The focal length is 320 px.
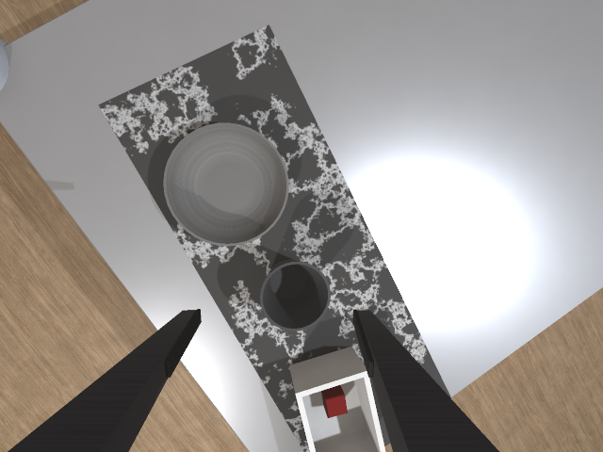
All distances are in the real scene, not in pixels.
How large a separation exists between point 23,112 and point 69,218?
786mm

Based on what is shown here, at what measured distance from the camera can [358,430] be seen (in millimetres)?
482

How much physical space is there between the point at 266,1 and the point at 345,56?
0.122 m

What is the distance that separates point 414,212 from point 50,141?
480 millimetres

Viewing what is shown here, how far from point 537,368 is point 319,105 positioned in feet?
5.082

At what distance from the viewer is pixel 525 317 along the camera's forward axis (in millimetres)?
513

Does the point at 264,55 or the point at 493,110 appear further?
the point at 493,110

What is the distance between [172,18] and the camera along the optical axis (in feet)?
1.303

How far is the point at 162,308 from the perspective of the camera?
0.426m

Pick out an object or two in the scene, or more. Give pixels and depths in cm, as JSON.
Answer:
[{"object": "cup", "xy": [295, 295], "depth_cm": 44.7}, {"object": "bowl", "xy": [226, 184], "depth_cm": 42.0}, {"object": "bin", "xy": [359, 401], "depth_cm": 47.8}, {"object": "block", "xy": [334, 401], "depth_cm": 44.0}]

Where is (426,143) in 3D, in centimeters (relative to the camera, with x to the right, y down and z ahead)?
(17.9, -11.8, 46.2)

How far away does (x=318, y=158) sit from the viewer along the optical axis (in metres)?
0.439

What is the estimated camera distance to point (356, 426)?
481 millimetres

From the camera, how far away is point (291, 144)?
432 millimetres

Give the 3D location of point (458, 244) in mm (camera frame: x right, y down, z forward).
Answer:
(235, 28, 484)

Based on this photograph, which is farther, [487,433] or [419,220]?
[487,433]

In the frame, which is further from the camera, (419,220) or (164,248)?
(419,220)

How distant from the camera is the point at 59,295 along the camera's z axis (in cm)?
105.3
